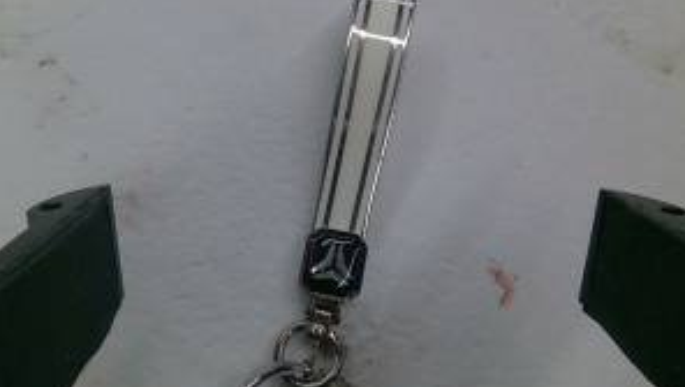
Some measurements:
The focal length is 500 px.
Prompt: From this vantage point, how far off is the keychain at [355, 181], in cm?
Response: roughly 13.6cm

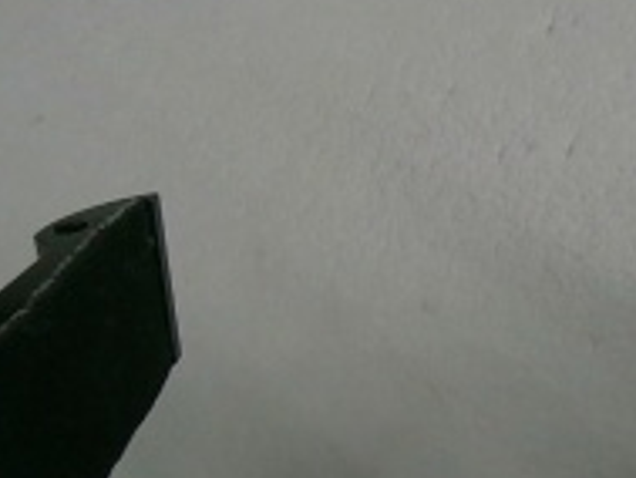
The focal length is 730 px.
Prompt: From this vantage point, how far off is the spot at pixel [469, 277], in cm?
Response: roughly 13.2cm

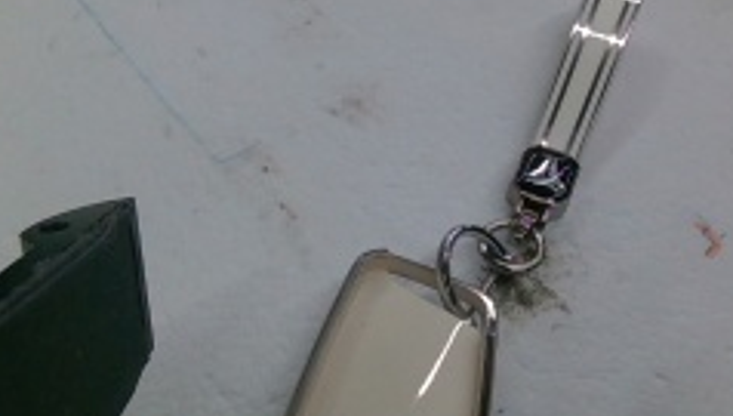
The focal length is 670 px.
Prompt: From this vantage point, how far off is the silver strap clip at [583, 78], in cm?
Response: roughly 19.1cm

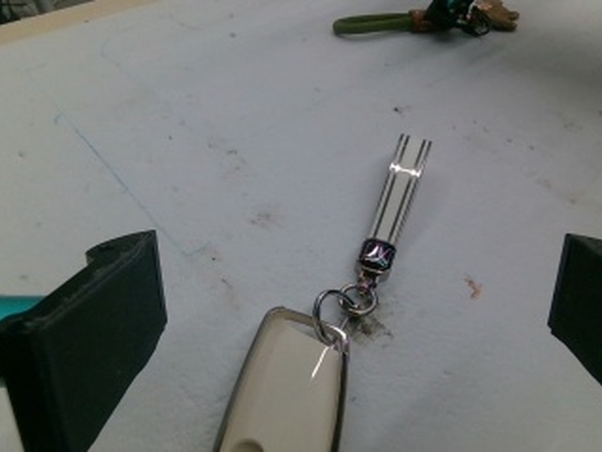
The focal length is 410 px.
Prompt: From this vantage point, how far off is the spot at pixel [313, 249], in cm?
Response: roughly 19.9cm

